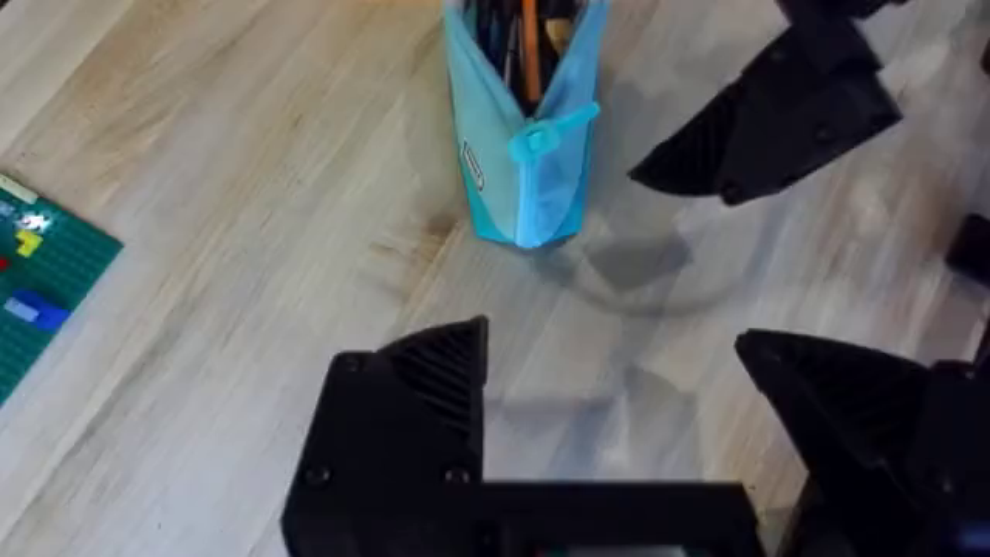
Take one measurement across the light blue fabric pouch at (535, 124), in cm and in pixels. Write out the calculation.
True size ~ 8.9 cm
Edges: (455, 125), (589, 124)
Size in pixels = sqrt((589 - 455)**2 + (125 - 124)**2) = 134 px
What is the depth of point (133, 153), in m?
0.42
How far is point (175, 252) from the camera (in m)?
0.40
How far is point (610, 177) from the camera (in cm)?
41.9
